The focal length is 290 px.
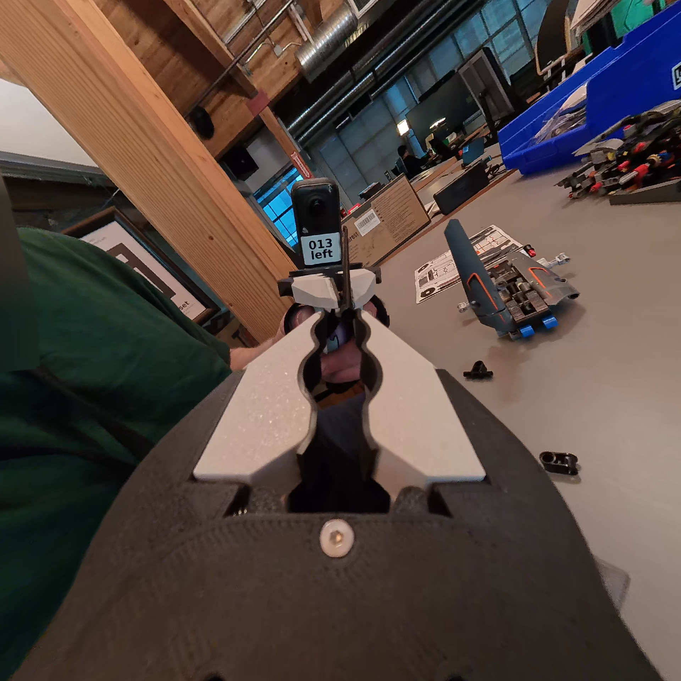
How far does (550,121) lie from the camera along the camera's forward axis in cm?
53.1

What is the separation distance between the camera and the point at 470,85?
1.454 m

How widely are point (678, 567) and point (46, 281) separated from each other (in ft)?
1.358

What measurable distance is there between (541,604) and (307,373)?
74mm

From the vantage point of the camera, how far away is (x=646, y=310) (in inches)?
7.48

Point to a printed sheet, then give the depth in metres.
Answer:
(438, 272), 0.470 metres

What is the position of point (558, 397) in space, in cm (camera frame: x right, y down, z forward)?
(13.8, 3.6, 18.1)

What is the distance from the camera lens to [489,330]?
0.275 m

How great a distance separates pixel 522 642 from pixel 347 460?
0.775 feet

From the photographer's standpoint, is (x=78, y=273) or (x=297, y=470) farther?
(x=78, y=273)

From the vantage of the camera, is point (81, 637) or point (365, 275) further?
point (365, 275)

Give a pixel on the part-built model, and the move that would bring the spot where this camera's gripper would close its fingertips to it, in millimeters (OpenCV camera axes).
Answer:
(626, 166), offset (303, -170, 151)

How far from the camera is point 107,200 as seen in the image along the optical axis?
280.1cm

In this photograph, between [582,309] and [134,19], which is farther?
[134,19]

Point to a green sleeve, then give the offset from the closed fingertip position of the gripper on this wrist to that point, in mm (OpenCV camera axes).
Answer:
[92, 350], offset (-201, 23, 79)

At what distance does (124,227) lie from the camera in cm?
64.3

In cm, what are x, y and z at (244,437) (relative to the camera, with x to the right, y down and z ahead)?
(-2.4, 2.4, 7.1)

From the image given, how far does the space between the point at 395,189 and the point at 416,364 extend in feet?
2.493

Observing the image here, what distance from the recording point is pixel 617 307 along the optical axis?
8.12 inches

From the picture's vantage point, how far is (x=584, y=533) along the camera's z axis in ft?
0.410
